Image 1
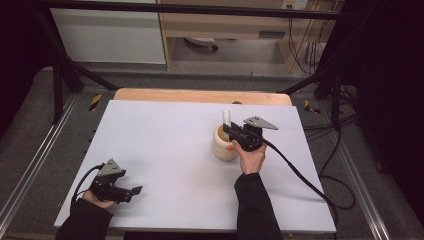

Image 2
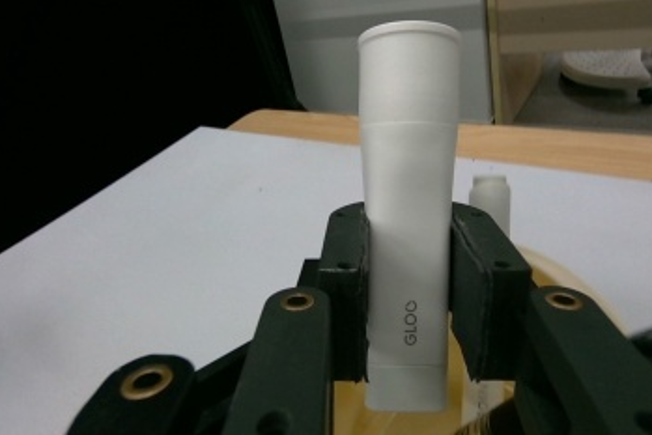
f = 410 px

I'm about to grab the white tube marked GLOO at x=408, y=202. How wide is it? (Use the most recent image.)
About 1.8 centimeters.
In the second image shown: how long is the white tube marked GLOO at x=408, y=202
About 8.4 centimeters.
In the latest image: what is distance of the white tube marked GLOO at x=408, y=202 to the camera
About 8.8 centimeters.
